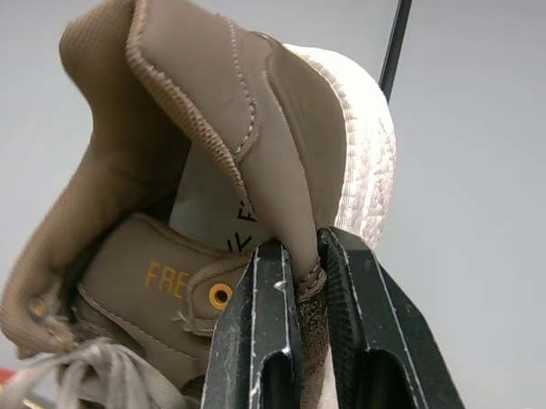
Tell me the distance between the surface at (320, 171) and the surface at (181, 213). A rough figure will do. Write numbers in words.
Six centimetres
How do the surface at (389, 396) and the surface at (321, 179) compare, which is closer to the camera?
The surface at (389, 396)
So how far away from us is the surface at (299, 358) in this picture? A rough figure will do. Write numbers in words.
Six centimetres
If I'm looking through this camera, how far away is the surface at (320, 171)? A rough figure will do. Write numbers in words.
Ten centimetres
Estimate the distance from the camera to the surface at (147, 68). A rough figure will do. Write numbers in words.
Seven centimetres
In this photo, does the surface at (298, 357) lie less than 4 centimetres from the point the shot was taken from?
No
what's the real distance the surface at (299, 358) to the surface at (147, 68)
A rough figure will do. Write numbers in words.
Six centimetres
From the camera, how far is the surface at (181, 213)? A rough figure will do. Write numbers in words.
Thirteen centimetres
